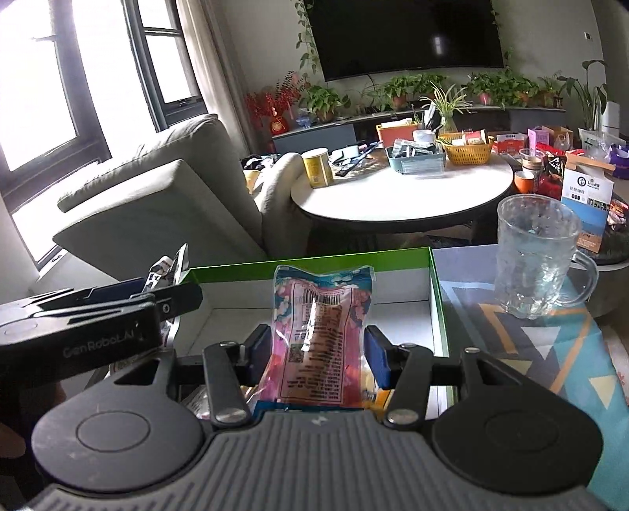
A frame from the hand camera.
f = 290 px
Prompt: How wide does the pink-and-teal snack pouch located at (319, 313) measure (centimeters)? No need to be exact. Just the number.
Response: 4

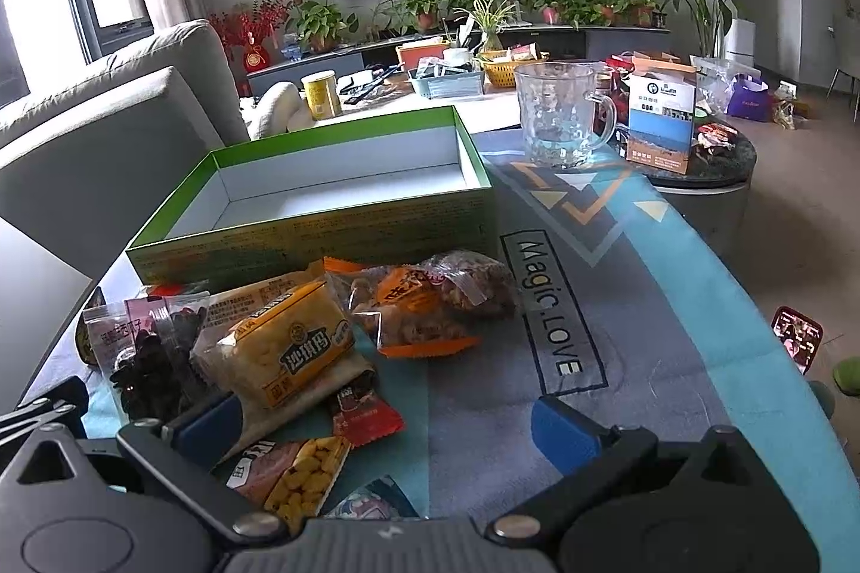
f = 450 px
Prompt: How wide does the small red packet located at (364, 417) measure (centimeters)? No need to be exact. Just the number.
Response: 3

